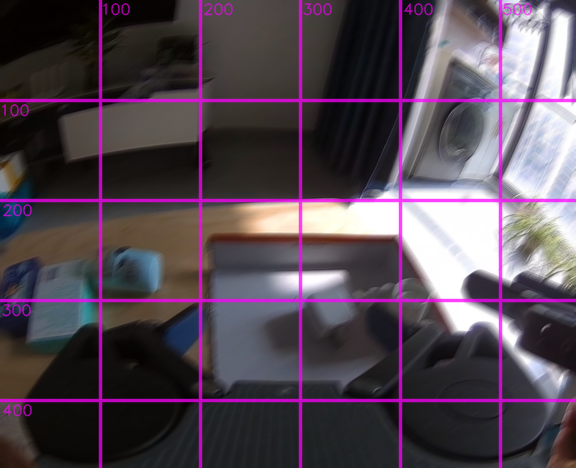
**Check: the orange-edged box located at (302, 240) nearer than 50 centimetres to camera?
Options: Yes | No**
Yes

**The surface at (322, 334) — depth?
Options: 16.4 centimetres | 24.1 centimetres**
24.1 centimetres

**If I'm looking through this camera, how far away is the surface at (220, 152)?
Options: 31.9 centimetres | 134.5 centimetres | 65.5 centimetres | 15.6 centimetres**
134.5 centimetres

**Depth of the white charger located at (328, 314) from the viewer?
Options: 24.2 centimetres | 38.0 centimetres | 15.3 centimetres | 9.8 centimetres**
24.2 centimetres

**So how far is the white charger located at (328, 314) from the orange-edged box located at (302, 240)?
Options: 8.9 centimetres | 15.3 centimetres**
8.9 centimetres

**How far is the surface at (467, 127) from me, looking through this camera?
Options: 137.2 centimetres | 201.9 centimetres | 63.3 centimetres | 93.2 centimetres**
137.2 centimetres

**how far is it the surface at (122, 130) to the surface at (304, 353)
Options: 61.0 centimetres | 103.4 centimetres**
103.4 centimetres

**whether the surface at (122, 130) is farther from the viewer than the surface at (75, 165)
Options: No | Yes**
No

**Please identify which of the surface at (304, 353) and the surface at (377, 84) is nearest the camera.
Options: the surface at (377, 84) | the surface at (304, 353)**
the surface at (304, 353)

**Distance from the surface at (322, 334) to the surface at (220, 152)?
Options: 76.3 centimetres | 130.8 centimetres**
130.8 centimetres

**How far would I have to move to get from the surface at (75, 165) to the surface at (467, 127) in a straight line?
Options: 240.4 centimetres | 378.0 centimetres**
240.4 centimetres

